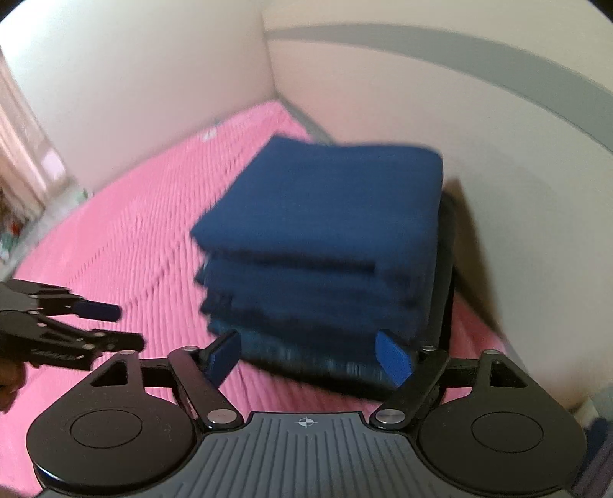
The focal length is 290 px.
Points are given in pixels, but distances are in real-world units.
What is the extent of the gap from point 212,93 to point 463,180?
4.036 ft

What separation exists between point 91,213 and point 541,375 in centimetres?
181.4

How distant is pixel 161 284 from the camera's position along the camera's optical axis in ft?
2.204

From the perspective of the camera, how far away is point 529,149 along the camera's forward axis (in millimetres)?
214

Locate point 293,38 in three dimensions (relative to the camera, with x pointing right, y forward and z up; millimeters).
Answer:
(-45, 668, 699)

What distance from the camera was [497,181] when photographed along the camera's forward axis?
0.279m

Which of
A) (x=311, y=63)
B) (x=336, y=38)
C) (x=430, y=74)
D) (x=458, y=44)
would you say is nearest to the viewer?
(x=458, y=44)

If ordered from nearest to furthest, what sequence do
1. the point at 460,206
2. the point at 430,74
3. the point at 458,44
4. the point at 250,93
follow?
the point at 458,44 → the point at 430,74 → the point at 460,206 → the point at 250,93

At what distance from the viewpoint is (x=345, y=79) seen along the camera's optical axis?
0.525m

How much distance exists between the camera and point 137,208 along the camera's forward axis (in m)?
1.004

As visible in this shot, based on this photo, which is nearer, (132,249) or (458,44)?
(458,44)

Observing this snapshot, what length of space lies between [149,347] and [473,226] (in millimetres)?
671

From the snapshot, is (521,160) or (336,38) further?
(336,38)

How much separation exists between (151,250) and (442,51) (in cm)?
86.3

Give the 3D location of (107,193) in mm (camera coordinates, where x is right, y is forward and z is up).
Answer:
(-1097, 1244, 401)

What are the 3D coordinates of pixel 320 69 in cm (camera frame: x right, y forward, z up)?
(3.1, 61.9, 51.6)

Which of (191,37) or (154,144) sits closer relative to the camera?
(191,37)

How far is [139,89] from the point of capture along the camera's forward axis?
37.48 inches

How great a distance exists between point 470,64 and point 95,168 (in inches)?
63.16

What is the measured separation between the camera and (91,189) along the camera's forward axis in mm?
1187

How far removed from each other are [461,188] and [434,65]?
179 millimetres

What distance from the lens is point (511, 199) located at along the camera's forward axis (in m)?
0.268

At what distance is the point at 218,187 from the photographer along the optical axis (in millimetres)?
882
